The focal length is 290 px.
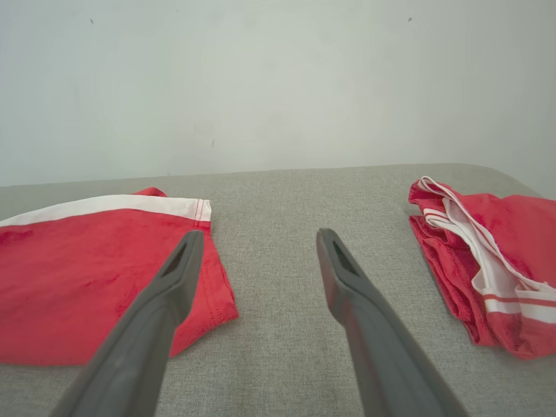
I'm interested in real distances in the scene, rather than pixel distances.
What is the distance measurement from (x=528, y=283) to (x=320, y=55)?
510mm

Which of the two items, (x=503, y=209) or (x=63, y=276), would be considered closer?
(x=63, y=276)

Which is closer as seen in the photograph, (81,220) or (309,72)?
(81,220)

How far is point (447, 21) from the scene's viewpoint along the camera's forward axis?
526 millimetres

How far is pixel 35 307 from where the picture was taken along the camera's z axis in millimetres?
194

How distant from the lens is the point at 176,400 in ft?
0.548

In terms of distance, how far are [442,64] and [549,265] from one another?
0.482m

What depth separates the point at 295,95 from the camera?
587 mm

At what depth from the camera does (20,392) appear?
17.1cm

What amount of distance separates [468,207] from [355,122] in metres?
0.387

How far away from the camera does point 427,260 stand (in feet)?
0.823

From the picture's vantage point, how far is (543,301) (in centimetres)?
16.5

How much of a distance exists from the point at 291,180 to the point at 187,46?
350mm

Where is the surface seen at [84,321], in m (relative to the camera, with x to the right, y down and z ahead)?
(-0.130, 0.075, 0.177)

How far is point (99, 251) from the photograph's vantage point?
0.226 m

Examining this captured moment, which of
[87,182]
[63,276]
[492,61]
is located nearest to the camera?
[63,276]

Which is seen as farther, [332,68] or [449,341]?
[332,68]

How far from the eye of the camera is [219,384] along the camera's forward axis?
0.174 meters

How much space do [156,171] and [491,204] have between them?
63.3 cm

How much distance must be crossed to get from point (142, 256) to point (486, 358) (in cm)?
26.4

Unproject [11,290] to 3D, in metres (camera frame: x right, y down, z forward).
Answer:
(-0.207, 0.063, 0.202)

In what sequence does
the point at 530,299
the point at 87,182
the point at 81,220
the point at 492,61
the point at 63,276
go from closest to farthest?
the point at 530,299
the point at 63,276
the point at 81,220
the point at 87,182
the point at 492,61

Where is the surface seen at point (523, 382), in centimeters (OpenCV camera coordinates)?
(15.6, 11.0, 16.8)
